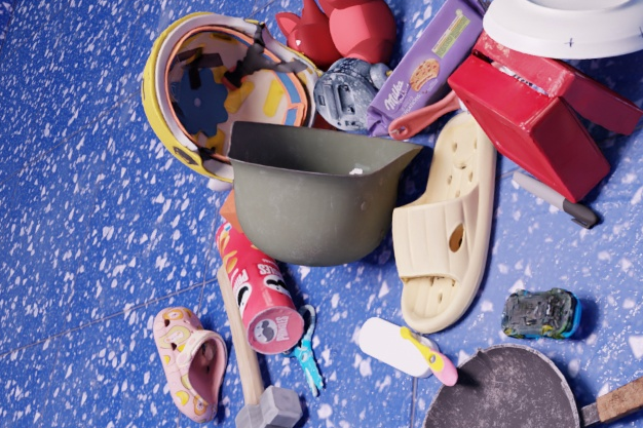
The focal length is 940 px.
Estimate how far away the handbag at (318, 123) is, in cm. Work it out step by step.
Edges: (322, 118), (225, 221)
True size across the view ≈ 19.3 cm
Size in pixels = √((322 − 225)² + (221 − 118)²) = 141 px
Distance = focal length × true size / size in pixels = 940 × 19.3 / 141 = 128.7 cm
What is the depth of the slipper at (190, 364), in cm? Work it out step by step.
Edges: (177, 306), (209, 421)
True size across the view ≈ 16.5 cm
Size in pixels = √((209 − 177)² + (421 − 306)²) = 119 px
Distance = focal length × true size / size in pixels = 940 × 16.5 / 119 = 130.3 cm
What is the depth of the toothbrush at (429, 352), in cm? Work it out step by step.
Edges: (402, 326), (454, 385)
True size across the view ≈ 8.1 cm
Size in pixels = √((454 − 402)² + (385 − 326)²) = 79 px
Distance = focal length × true size / size in pixels = 940 × 8.1 / 79 = 96.4 cm
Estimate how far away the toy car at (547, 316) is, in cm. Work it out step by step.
Edges: (503, 313), (581, 313)
True size across the view ≈ 7.5 cm
Size in pixels = 581 − 503 = 78 px
Distance = focal length × true size / size in pixels = 940 × 7.5 / 78 = 90.4 cm
